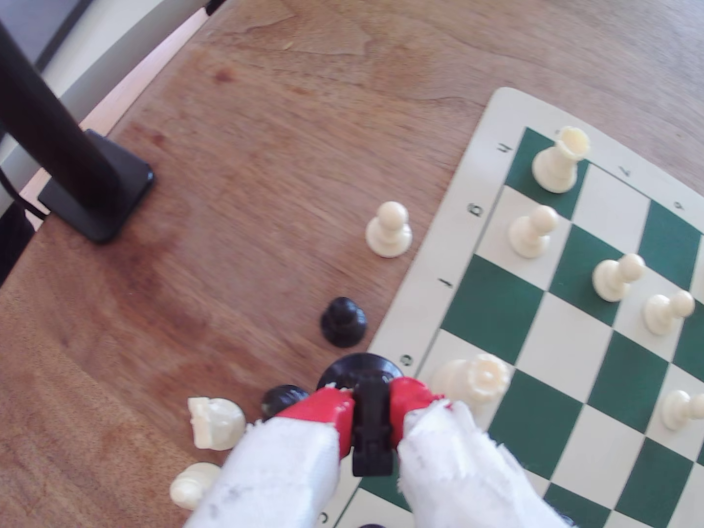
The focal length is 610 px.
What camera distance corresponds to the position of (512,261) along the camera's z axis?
257 millimetres

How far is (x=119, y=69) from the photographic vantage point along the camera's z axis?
0.325 m

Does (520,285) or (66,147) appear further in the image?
(520,285)

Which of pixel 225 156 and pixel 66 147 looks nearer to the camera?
pixel 66 147

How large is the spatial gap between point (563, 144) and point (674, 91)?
0.411 feet

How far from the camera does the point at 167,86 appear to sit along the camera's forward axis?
28.5 cm

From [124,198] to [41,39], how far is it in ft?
0.470

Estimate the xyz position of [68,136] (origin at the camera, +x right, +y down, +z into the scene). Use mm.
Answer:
(-110, -51, 208)

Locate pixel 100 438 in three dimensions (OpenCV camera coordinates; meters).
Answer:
(-0.107, 0.075, 0.231)

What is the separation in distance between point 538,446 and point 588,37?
0.227 m

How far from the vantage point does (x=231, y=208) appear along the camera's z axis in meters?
0.264

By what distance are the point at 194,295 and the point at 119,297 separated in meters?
0.035

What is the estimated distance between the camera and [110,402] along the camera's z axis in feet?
0.774

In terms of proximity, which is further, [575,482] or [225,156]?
[225,156]

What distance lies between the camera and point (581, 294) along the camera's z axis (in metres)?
0.253

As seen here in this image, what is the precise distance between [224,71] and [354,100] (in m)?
0.069

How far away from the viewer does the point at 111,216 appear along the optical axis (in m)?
0.256

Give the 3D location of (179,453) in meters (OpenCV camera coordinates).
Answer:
(-0.071, 0.078, 0.230)

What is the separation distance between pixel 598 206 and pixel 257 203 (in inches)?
6.29

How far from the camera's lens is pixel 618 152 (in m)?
0.276

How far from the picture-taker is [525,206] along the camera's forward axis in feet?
0.869
